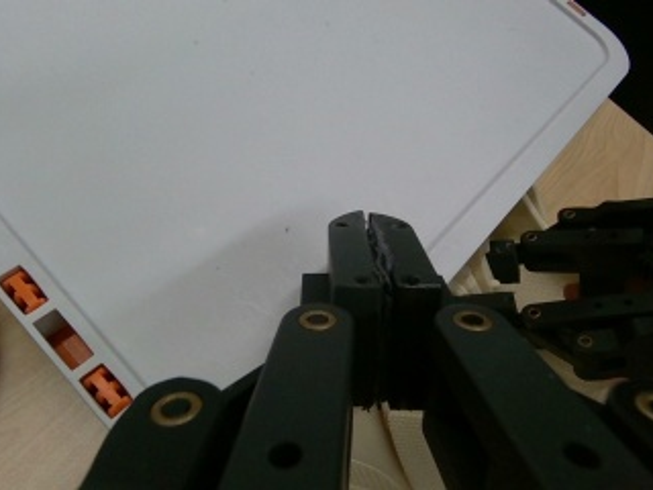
Camera-to-point [182, 139] range in meters? Tell me briefly.
Answer:
Relative to the camera, point [182, 139] sits at a depth of 0.120m.
Camera-to-point [127, 201] range in meters? Tell me briefly.
Answer:
Relative to the camera, point [127, 201] sits at a depth of 0.108m.
Camera-to-point [598, 158] range in meters? Tell me briefly.
Answer:
Relative to the camera, point [598, 158] sits at a depth of 0.439m.
Camera-to-point [570, 96] range in meters? Tell me briefly.
Answer:
Relative to the camera, point [570, 96] sits at a depth of 0.175m.
Camera-to-point [205, 313] range in meters? Tell me briefly.
Answer:
Relative to the camera, point [205, 313] sits at a depth of 0.101m.
Camera-to-point [186, 229] range in meters? Tell me briefly.
Answer:
Relative to the camera, point [186, 229] sits at a depth of 0.109m.
Calculate the distance from point [598, 158] to point [205, 313]. Give it in meters. Tell me briefly.
Answer:
The direct distance between point [598, 158] and point [205, 313] works out to 0.462m.
